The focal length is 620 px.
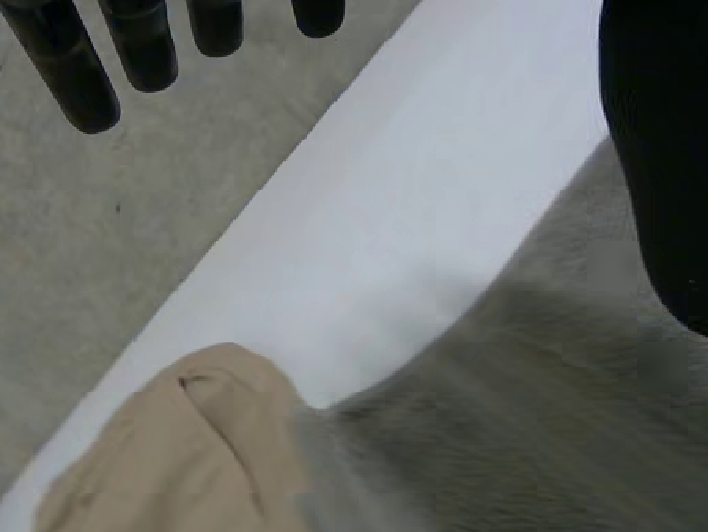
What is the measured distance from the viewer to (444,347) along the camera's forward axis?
266 mm

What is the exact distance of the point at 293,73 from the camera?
66.6cm

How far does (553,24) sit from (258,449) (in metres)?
0.32

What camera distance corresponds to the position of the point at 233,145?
657mm

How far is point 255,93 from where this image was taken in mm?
655

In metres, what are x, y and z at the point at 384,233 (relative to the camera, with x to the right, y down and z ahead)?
(0.019, -0.020, 0.384)

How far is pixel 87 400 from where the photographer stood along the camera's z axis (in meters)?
0.64

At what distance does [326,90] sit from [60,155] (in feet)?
0.93

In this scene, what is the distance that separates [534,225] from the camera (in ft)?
0.94

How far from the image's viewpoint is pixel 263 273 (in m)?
0.49

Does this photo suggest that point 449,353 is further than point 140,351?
No

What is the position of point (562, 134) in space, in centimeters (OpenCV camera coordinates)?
(10.6, -6.7, 31.7)

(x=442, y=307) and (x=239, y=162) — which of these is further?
(x=239, y=162)

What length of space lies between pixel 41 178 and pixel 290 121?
0.26 meters

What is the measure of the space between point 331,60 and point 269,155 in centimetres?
12.4

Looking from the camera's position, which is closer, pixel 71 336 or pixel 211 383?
pixel 211 383

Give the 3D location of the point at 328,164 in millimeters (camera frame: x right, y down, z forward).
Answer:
(-24, -91, 552)

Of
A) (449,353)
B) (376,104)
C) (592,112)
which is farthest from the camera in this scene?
(376,104)

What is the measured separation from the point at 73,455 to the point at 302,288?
0.30 meters

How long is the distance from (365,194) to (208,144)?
267 millimetres

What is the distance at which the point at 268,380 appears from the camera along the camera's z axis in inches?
13.32

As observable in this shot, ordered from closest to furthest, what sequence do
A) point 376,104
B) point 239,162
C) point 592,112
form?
point 592,112, point 376,104, point 239,162

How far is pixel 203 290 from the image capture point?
0.59 metres
